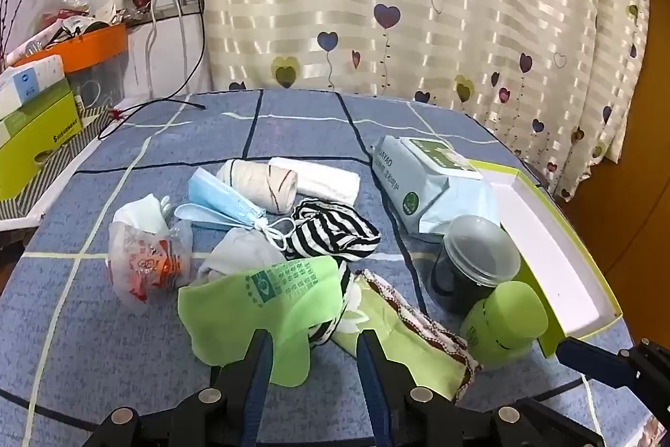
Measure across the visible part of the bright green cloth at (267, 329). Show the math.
Real span ~ 9.4 cm
Opposite edges: (192, 347), (340, 312)
Span in the image = sqrt((340 - 192)**2 + (347 - 312)**2) = 152 px
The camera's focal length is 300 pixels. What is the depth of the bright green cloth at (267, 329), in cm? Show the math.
Distance from the camera = focal length * real span / span in the image = 300 * 9.4 / 152 = 18.6 cm
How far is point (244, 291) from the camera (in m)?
0.169
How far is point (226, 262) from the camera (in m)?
0.198
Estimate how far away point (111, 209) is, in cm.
28.7
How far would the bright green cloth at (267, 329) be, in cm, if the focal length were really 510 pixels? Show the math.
Distance from the camera = focal length * real span / span in the image = 510 * 9.4 / 152 = 31.5 cm
